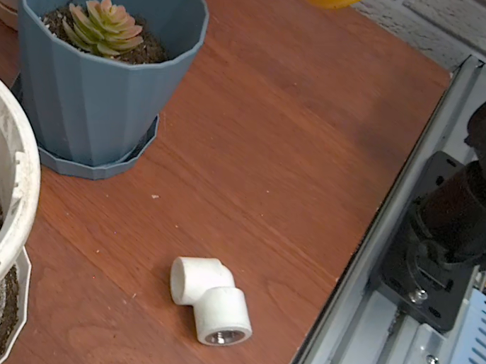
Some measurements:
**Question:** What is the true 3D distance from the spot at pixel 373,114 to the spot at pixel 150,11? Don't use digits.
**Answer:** Thirty centimetres.

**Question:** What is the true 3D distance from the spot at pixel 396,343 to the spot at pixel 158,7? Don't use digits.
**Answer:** Thirty-two centimetres.

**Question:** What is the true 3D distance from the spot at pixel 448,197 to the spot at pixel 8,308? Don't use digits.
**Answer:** Thirty-eight centimetres.

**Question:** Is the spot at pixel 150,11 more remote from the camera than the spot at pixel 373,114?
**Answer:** No.

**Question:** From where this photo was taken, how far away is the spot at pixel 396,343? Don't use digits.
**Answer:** Forty-four centimetres.

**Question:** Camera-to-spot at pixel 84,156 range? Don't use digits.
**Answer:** Thirty-seven centimetres.

